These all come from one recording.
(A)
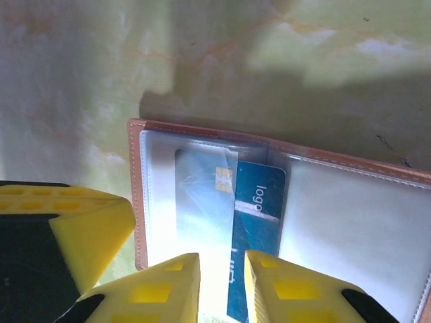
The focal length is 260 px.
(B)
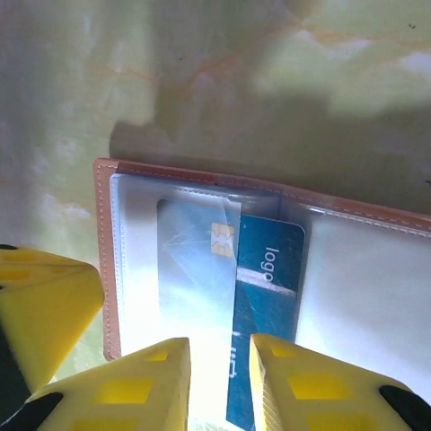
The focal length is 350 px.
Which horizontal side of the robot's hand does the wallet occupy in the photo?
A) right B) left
A

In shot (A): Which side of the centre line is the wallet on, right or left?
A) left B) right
B

